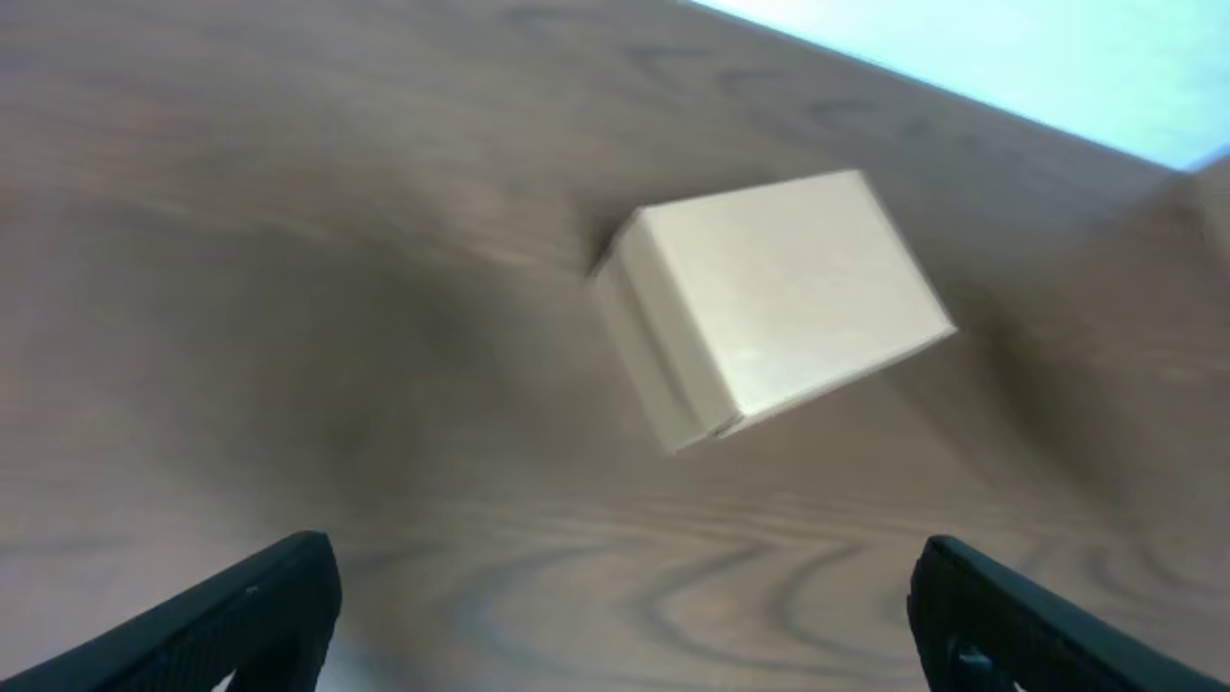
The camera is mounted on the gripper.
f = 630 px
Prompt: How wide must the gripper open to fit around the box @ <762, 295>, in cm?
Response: approx. 14 cm

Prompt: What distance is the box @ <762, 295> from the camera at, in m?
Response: approx. 0.37 m

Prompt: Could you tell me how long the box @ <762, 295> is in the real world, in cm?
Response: approx. 21 cm

